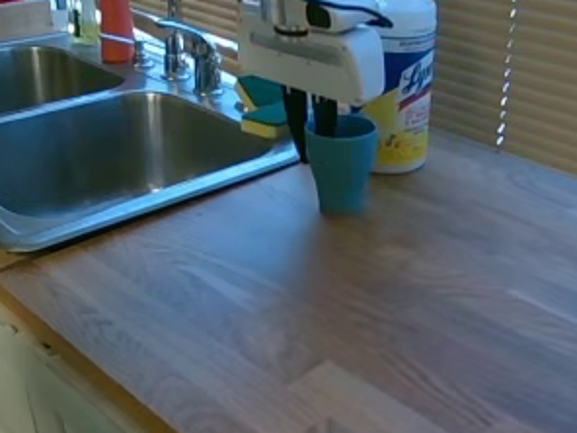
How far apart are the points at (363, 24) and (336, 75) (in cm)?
5.9
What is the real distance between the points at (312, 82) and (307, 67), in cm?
1.7
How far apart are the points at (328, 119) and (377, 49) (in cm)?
10.7
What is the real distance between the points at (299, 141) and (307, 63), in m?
0.107
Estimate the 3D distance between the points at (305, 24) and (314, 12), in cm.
1.9
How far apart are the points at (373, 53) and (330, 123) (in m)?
0.110
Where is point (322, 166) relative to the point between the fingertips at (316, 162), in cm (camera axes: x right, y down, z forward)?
0.7, 0.8, -2.2
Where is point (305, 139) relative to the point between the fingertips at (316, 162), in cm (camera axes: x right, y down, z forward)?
-1.4, -2.6, -0.8
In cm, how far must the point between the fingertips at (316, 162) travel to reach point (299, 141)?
3.3
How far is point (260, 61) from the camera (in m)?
0.865
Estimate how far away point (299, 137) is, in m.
0.889
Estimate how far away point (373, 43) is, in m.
0.761
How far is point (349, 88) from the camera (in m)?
0.779
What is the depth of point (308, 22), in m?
0.755
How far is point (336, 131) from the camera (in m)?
0.864
